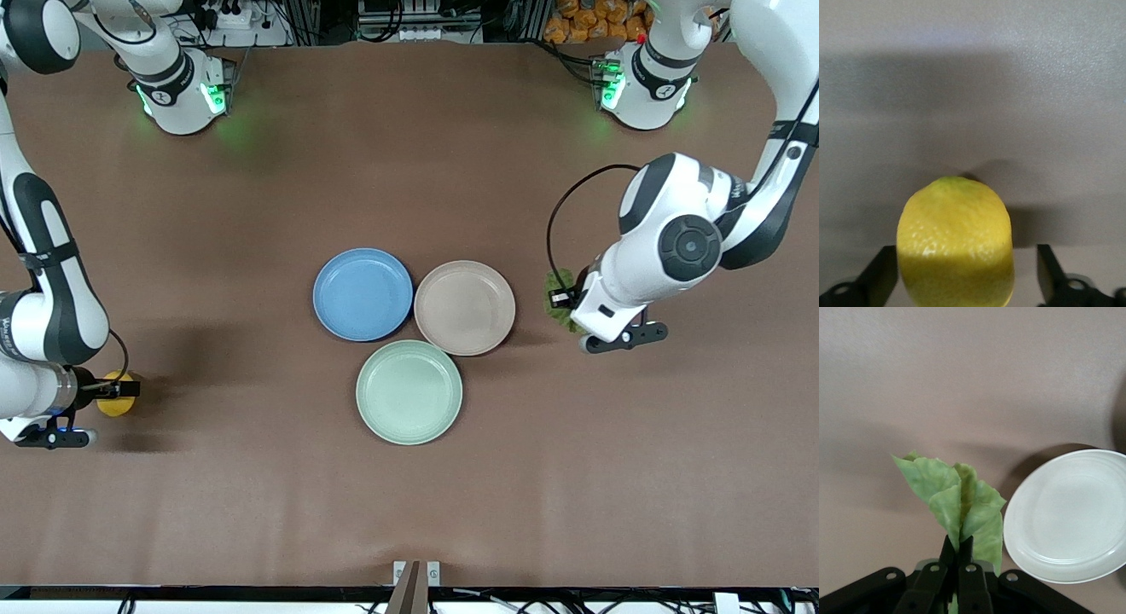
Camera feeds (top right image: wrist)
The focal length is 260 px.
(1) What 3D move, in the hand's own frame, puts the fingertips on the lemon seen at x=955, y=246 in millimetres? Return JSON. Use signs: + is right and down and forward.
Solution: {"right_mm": -3, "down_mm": -23, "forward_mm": -41}
